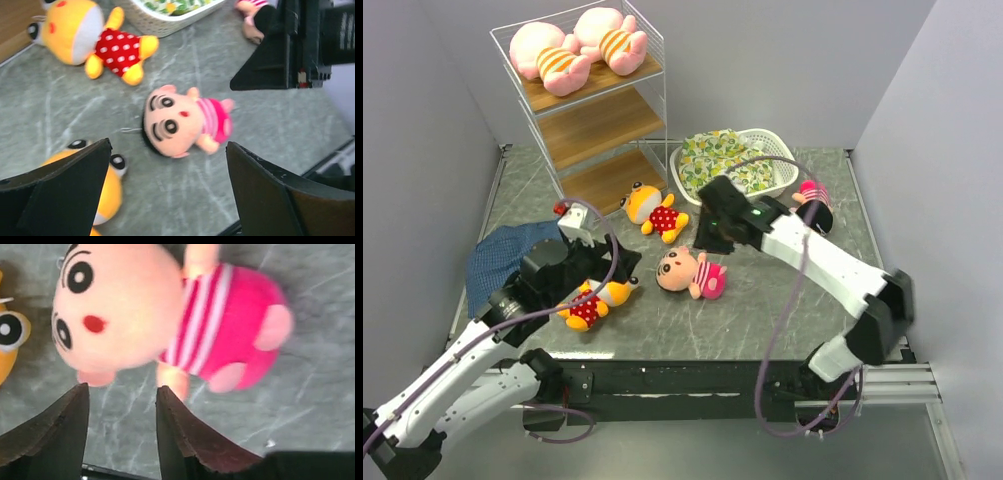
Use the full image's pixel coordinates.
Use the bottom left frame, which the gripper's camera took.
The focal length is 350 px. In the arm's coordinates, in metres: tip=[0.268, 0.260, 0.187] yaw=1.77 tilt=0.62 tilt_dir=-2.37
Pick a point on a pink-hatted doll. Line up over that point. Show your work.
Pink-hatted doll: pixel (135, 308)
Spot straight below the gripper: (182, 327)
Error right in the image ≈ -0.028 m
Error up in the image ≈ 0.015 m
Image right, in the arm's axes = (cos(yaw), sin(yaw)) = (cos(1.77), sin(1.77)) = (-0.198, 0.980)
Image up, in the arm's axes = (-sin(yaw), cos(yaw)) = (-0.980, -0.198)
Move = error right · image right + error up · image up = -0.028 · (-0.198, 0.980) + 0.015 · (-0.980, -0.198) = (-0.009, -0.030) m
Target = tip + move = (0.268, 0.260) + (-0.009, -0.030) = (0.259, 0.230) m
Distance to move = √((-0.009)² + (-0.030)²) = 0.031 m
Already lined up (within 0.02 m)? 0.031 ≥ 0.02, so no
